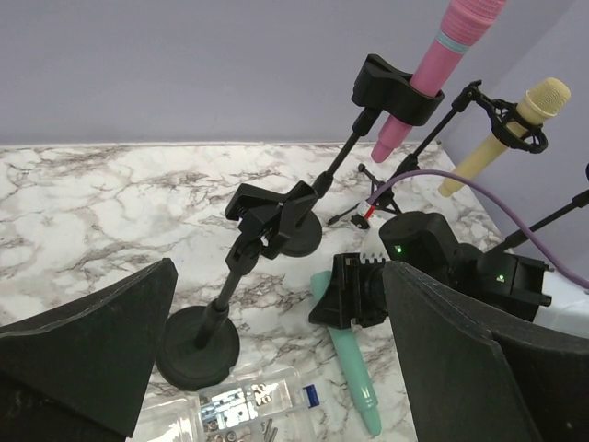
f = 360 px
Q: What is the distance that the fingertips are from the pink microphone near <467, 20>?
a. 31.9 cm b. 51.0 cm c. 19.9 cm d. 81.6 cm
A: a. 31.9 cm
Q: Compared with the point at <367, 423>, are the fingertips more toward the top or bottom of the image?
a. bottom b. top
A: b. top
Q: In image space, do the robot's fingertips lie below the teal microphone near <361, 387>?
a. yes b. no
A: b. no
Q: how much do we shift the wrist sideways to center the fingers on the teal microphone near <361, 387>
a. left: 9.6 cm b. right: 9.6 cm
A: b. right: 9.6 cm
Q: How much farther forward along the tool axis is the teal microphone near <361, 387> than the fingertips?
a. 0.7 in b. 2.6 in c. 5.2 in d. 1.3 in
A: b. 2.6 in
